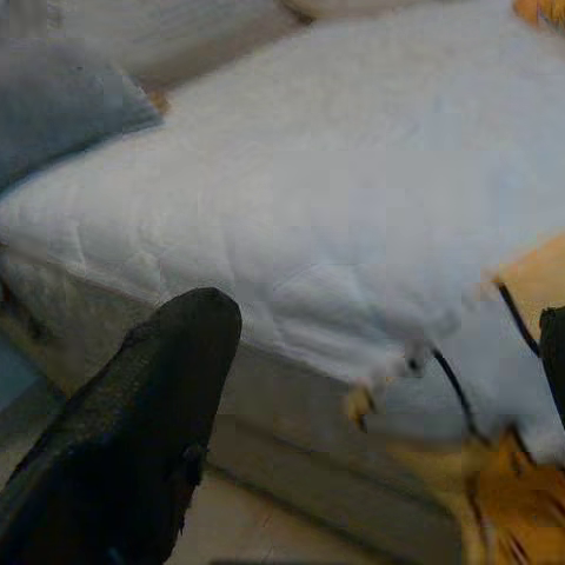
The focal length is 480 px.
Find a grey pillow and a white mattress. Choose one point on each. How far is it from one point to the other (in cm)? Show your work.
Grey pillow: at (48, 97), depth ≈ 83.3 cm
White mattress: at (341, 179), depth ≈ 53.9 cm
Difference in the image plane ≈ 55.7 cm
Depth difference = 83.3 - 53.9 = 29.4 cm
Distance = √(difference in the image plane² + depth difference²) = √(55.7² + 29.4²) = 63.0 cm
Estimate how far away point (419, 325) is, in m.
0.40
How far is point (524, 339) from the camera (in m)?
0.33
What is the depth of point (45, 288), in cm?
79.6
